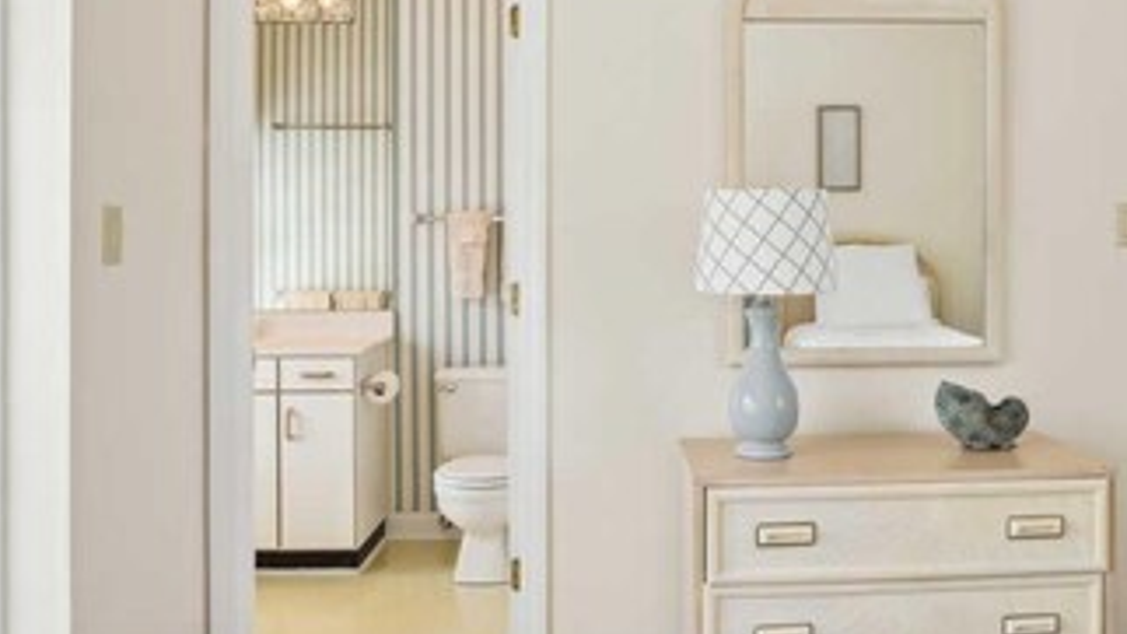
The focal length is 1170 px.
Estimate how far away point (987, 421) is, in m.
2.666
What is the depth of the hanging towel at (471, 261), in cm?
468.4
